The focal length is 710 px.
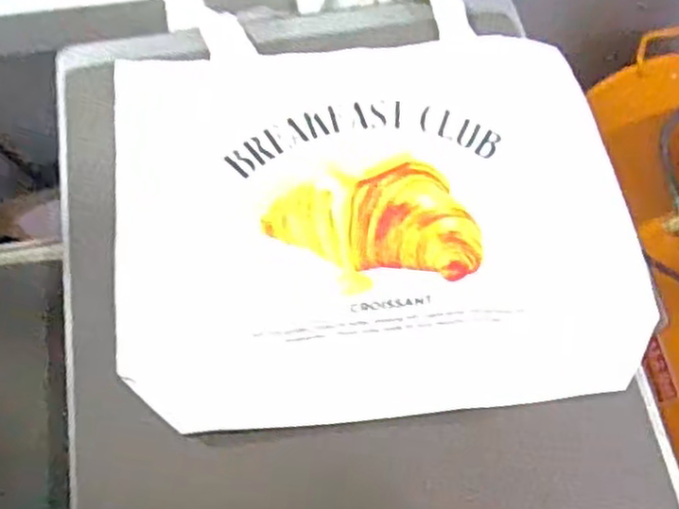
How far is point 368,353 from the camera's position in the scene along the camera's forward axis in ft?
1.575

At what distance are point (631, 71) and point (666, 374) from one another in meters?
0.470

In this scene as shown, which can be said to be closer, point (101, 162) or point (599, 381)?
point (599, 381)

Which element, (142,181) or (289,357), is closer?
(289,357)

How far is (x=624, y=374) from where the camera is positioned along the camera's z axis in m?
0.480

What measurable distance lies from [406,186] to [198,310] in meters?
0.179

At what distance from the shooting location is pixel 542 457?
0.462 metres

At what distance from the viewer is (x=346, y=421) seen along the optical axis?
0.472m

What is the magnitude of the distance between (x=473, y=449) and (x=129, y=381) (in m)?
0.236

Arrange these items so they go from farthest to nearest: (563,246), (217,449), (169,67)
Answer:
(169,67), (563,246), (217,449)

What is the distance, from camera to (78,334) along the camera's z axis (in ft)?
1.657

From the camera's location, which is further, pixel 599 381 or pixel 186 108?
pixel 186 108

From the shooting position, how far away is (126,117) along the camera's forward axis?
0.574m

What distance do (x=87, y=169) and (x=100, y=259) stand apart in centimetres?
7.9

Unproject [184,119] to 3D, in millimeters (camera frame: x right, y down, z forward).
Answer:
(-120, -104, 568)

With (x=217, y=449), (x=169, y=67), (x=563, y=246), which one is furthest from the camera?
(x=169, y=67)

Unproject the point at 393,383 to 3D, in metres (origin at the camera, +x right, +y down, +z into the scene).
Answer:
(0.037, 0.089, 0.476)

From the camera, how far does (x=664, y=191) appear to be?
3.170 feet

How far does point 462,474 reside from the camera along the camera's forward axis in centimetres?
46.3

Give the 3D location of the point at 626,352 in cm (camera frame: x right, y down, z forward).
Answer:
(20.0, 6.9, 48.5)

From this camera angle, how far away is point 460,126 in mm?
569

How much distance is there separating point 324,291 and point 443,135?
0.538 ft

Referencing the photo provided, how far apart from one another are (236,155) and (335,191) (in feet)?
0.268
